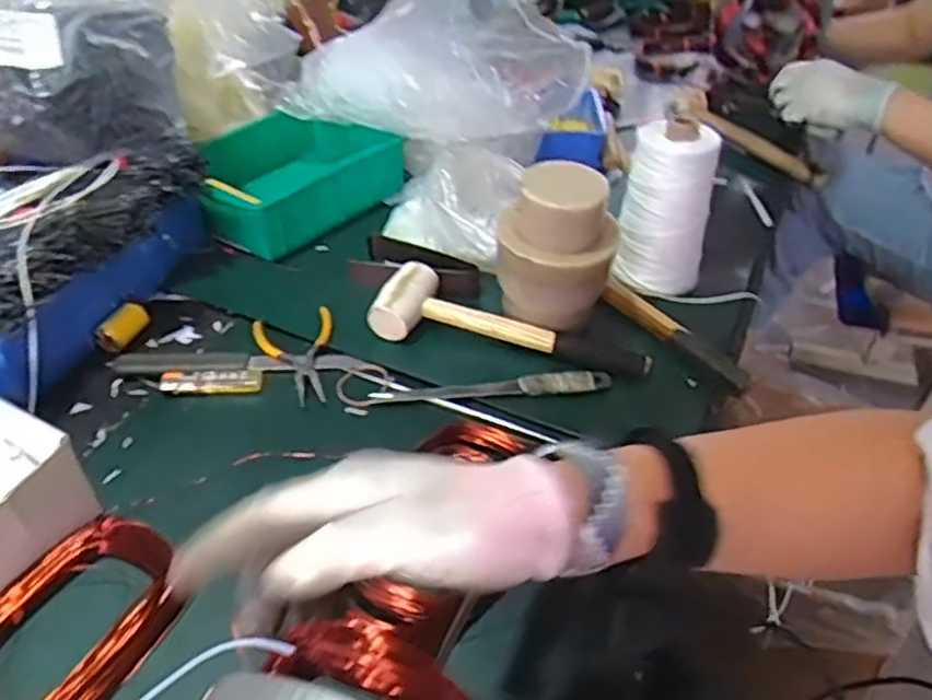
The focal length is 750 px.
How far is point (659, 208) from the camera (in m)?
0.717
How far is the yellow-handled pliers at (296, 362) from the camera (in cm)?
69.9
